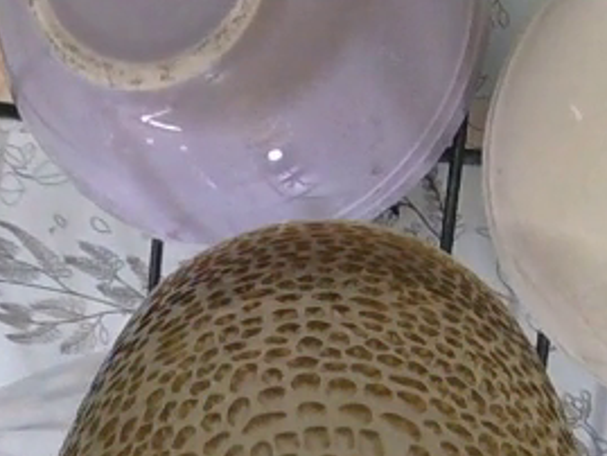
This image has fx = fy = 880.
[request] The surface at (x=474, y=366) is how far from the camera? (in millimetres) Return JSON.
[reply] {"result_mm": 96}
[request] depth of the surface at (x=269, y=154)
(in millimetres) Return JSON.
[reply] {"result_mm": 171}
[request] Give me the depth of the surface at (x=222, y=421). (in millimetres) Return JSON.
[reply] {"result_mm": 83}
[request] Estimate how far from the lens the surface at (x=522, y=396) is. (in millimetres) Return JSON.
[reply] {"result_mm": 95}
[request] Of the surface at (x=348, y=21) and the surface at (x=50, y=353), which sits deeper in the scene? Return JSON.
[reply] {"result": "surface at (x=50, y=353)"}
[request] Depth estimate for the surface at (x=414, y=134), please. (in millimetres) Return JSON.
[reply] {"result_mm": 184}
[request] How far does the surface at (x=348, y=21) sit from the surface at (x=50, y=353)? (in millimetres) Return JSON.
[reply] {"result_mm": 154}
